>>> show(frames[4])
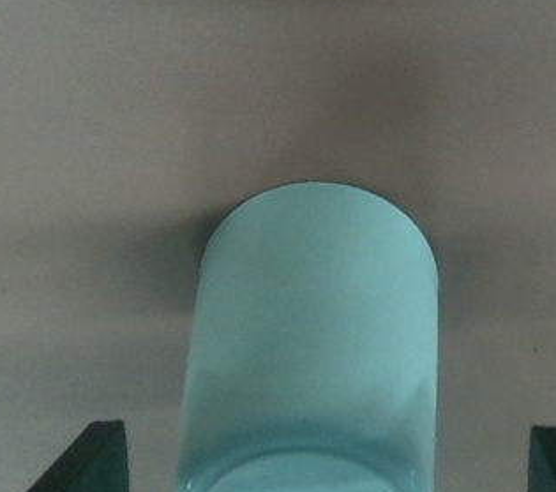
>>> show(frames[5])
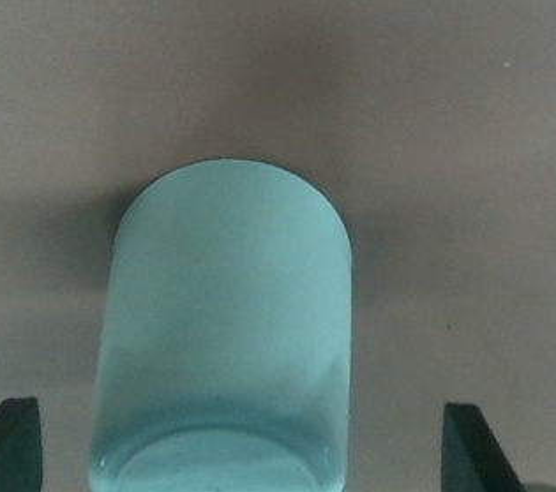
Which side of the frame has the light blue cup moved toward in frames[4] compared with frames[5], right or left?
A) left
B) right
B) right

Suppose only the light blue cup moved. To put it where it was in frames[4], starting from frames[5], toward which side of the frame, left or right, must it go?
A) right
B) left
A) right

